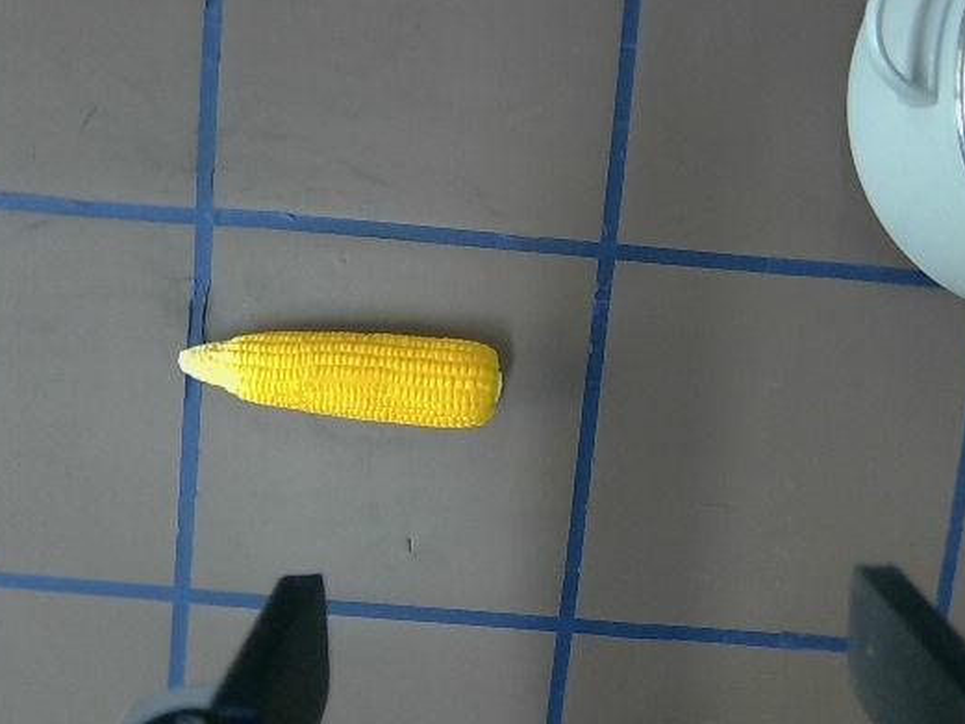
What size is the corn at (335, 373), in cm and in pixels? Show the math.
Actual size ≈ 18.5 cm
Endpoints: (180, 360), (501, 388)
Size in pixels = √((501 - 180)² + (388 - 360)²) = 322 px
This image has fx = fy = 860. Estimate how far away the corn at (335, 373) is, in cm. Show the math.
Depth = focal length × actual size / size in pixels = 860 × 18.5 / 322 = 49.4 cm
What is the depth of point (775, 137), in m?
0.511
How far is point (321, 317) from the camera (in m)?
0.516
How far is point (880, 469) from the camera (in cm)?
53.6
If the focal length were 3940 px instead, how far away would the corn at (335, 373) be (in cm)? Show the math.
Depth = focal length × actual size / size in pixels = 3940 × 18.5 / 322 = 226.4 cm
